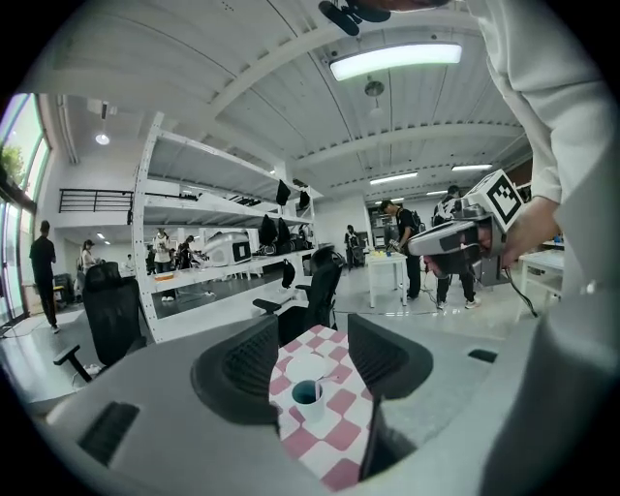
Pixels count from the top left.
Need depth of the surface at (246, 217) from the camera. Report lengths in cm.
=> It's 123.1 cm away.
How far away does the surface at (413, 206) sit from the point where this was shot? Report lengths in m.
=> I'd estimate 5.000 m.
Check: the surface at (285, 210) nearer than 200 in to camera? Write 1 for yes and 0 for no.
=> 1
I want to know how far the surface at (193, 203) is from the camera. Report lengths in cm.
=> About 69.5 cm from the camera.
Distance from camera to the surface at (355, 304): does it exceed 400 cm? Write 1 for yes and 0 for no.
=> 0
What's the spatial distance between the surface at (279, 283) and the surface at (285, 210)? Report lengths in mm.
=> Estimated: 1187 mm.
